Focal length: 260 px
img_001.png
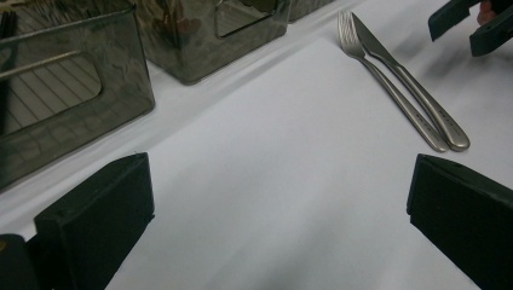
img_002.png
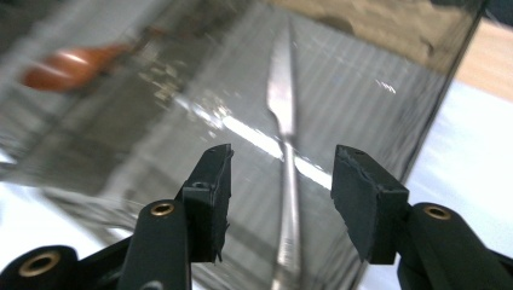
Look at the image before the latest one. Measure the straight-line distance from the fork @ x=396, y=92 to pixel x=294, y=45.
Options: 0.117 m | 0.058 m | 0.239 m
0.117 m
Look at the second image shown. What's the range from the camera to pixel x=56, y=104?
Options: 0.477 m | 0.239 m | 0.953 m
0.239 m
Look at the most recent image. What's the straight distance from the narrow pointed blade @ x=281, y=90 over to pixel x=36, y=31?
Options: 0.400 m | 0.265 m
0.265 m
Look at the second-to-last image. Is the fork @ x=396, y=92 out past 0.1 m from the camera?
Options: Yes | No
Yes
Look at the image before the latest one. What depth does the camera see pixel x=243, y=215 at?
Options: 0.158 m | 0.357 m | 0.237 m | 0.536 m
0.158 m
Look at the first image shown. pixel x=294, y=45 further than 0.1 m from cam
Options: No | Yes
Yes
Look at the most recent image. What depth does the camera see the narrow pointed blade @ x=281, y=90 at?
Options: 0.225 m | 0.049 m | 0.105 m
0.225 m
